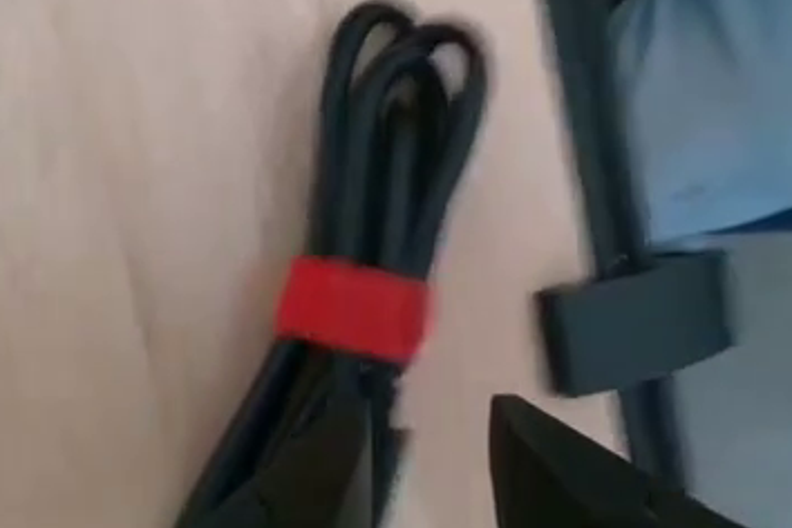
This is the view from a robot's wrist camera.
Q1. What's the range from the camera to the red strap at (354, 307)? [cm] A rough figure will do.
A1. Depth: 12 centimeters.

